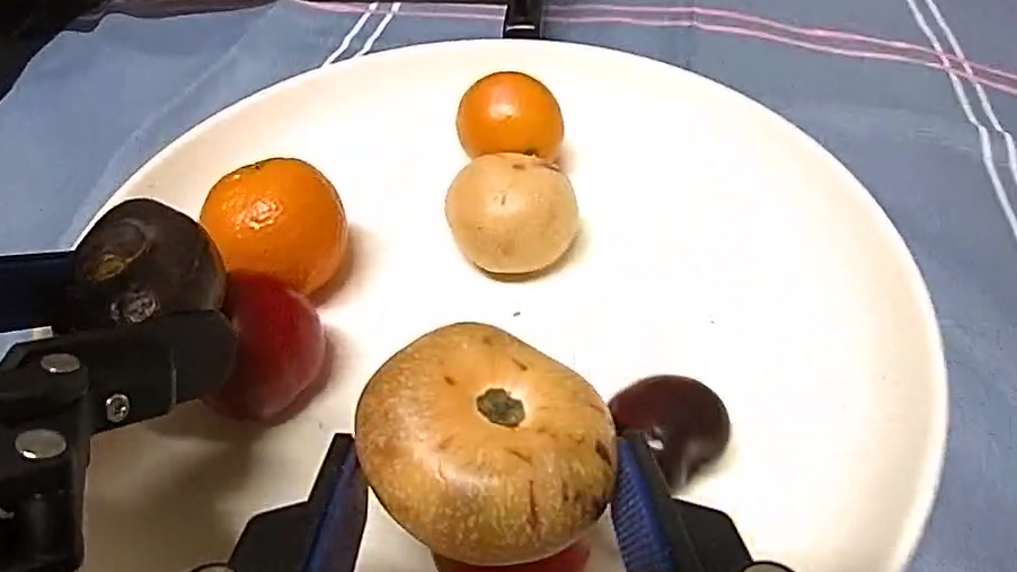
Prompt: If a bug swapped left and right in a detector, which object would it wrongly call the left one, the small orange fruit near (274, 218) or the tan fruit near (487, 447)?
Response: the tan fruit

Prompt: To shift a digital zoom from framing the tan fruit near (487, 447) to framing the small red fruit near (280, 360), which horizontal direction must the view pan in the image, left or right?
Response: left

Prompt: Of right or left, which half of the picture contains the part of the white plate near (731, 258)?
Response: right

